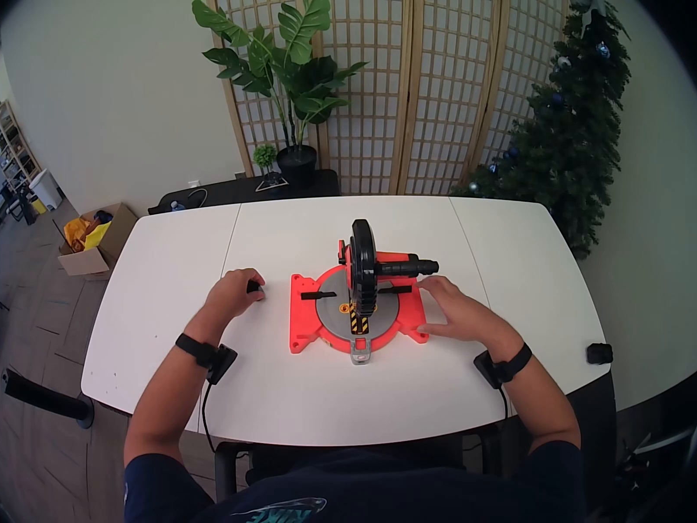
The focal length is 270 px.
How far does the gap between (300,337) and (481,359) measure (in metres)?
0.320

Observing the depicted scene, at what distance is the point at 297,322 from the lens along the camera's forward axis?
1.532 ft

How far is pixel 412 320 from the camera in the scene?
1.545ft

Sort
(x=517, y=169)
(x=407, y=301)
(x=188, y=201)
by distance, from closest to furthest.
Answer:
(x=407, y=301), (x=517, y=169), (x=188, y=201)

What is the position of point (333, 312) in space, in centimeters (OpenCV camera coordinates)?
(-2.6, 9.1, 47.3)

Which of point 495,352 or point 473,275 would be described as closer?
point 495,352

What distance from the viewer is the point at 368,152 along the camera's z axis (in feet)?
4.062

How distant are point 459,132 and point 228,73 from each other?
1.085 m

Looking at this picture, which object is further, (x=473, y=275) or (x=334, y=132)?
(x=334, y=132)

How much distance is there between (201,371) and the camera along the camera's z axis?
1.076ft

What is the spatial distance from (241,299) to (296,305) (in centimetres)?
10.9

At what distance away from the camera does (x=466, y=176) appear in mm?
1354

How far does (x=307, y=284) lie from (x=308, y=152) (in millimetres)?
794

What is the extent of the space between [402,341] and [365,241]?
23.7 centimetres

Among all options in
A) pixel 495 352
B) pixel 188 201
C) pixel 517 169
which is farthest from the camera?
pixel 188 201

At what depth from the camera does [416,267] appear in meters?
0.318

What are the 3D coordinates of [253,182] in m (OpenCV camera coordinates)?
(-0.495, -0.418, 1.300)

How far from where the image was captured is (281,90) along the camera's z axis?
96.4 centimetres

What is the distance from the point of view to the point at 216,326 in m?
0.355

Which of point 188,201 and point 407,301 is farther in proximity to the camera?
point 188,201

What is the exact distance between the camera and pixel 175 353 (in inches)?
12.12

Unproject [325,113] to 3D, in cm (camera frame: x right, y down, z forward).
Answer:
(-9.0, -64.9, 104.4)

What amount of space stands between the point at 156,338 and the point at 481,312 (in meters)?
0.643
